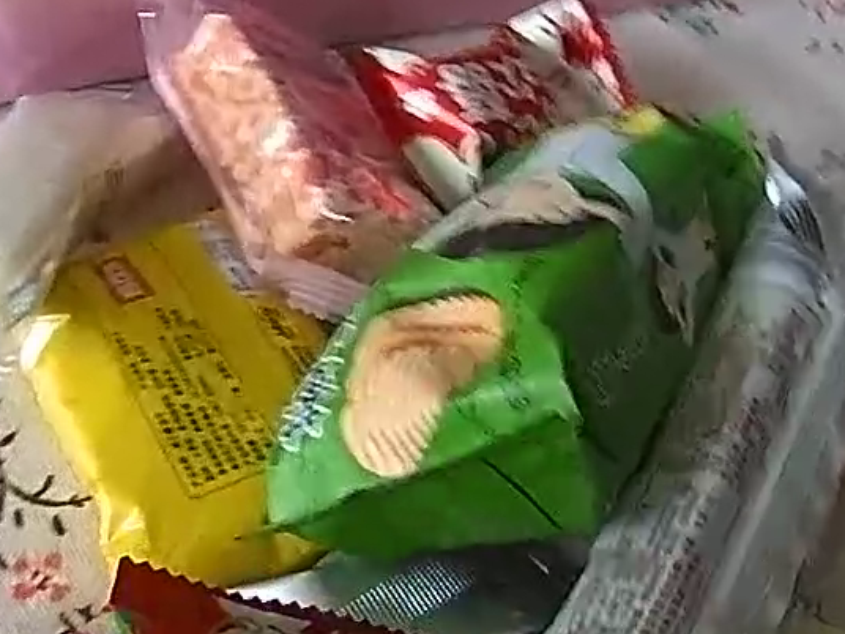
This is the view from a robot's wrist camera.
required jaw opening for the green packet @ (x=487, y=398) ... 4.9 cm.
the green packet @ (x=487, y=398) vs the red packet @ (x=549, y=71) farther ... The red packet.
